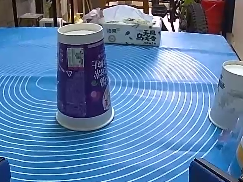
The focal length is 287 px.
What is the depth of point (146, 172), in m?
0.299
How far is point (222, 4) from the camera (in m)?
2.040
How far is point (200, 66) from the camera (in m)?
0.547
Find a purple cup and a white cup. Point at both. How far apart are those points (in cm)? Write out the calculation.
Purple cup: pixel (83, 79), depth: about 34.5 cm
White cup: pixel (235, 94), depth: about 34.2 cm
Gap in the image plane: about 19.4 cm
Depth gap = 34.5 - 34.2 = 0.3 cm
Distance = sqrt(gap in the image plane^2 + depth gap^2) = sqrt(19.4^2 + 0.3^2) = 19.4 cm
